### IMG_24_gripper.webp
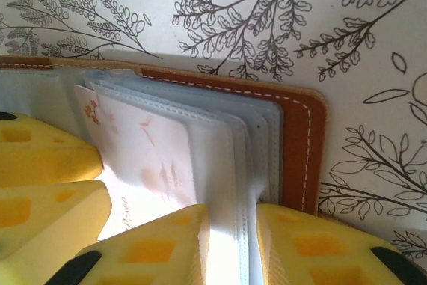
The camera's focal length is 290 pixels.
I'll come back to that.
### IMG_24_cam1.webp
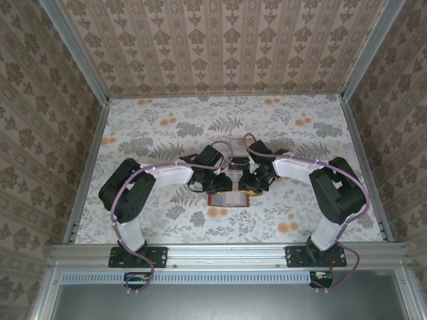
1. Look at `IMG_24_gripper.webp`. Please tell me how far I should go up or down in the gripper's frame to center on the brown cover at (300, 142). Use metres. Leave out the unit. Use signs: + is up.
0.029
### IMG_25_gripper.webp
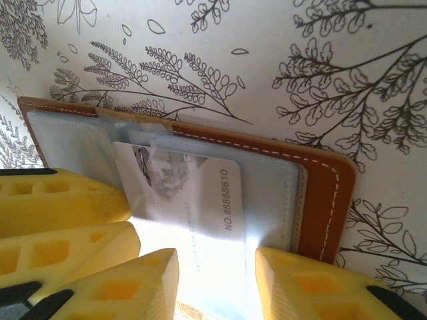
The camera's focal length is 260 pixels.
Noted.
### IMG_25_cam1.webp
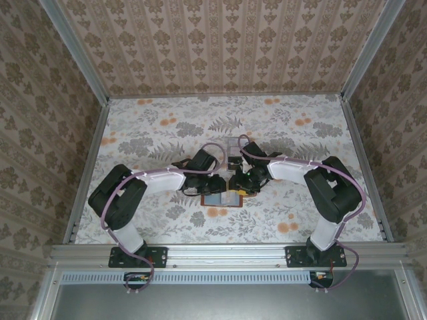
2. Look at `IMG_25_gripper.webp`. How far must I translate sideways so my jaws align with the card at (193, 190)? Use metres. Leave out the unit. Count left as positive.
0.009
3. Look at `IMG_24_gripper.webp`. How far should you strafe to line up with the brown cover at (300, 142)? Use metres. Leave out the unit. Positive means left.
-0.018
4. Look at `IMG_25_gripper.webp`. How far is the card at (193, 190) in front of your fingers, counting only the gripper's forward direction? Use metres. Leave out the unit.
0.009
